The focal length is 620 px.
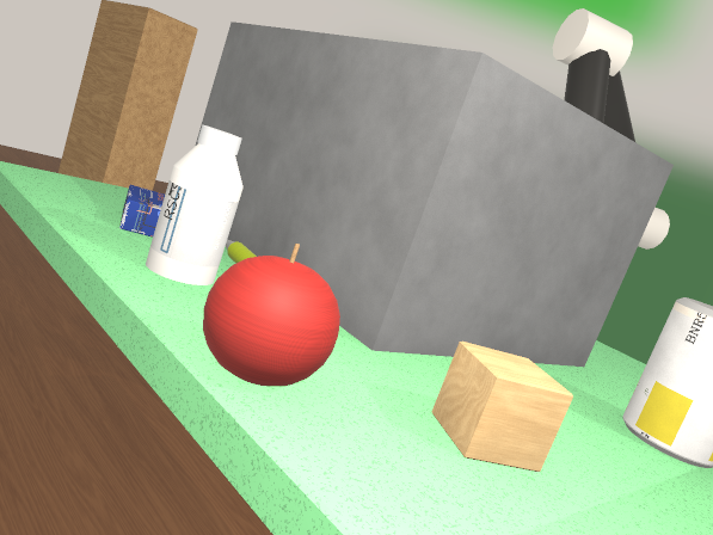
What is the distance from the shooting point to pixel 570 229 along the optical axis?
543 millimetres

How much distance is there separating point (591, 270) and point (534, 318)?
0.264ft

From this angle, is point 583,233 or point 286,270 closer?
point 286,270

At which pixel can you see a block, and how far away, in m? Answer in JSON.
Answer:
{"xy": [501, 407], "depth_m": 0.324}

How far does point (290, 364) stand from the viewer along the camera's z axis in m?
0.30

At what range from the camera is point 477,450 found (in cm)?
32.7

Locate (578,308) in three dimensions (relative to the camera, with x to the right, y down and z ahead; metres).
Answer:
(0.214, 0.040, 0.597)

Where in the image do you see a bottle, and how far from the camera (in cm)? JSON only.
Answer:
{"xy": [197, 210], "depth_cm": 44.2}

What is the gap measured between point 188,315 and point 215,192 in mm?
98

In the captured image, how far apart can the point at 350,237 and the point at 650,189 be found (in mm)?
310

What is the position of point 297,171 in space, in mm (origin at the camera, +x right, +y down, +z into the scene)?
(-53, -87, 561)

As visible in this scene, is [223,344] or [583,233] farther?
[583,233]

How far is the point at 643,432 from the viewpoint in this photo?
462 millimetres

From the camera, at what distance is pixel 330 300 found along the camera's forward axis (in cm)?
31.9

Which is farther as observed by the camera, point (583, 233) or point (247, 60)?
point (247, 60)

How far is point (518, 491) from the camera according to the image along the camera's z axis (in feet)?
1.02

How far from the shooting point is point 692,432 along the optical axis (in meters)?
0.44

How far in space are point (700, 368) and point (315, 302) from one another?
30.1cm

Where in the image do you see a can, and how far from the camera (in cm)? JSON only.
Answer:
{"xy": [700, 382], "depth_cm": 43.9}

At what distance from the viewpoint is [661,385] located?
458mm
